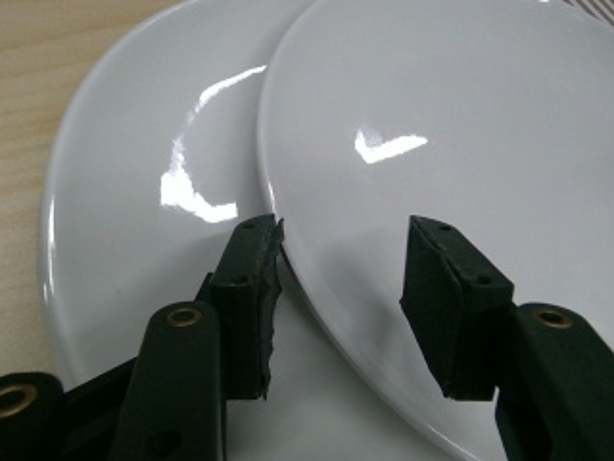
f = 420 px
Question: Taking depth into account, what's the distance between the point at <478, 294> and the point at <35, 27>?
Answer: 0.161 m.

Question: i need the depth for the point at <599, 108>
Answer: 0.190 m.

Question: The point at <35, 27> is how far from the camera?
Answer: 0.140 m.

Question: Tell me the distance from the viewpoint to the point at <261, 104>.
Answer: 0.125 m.

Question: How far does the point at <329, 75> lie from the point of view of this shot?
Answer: 0.148 m.

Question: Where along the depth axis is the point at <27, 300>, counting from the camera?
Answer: 0.099 m.

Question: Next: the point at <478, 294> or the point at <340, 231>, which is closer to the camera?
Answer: The point at <478, 294>.

